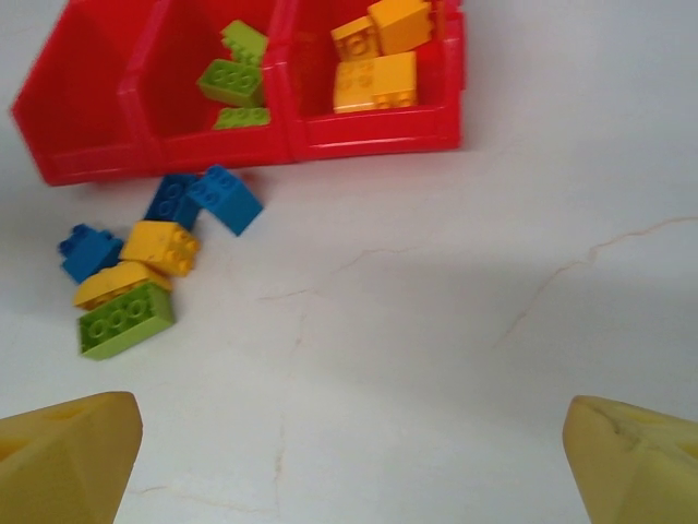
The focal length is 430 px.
In photo terms, if a rope tied to the orange-yellow brick seen at x=158, y=245 is pulled rightwards, does the orange-yellow brick seen at x=158, y=245 move toward the centre or away from the centre?
=> toward the centre
If you faced the camera, which of your ears, left or right, would be nearer to the blue brick seen at x=221, y=193?
=> right
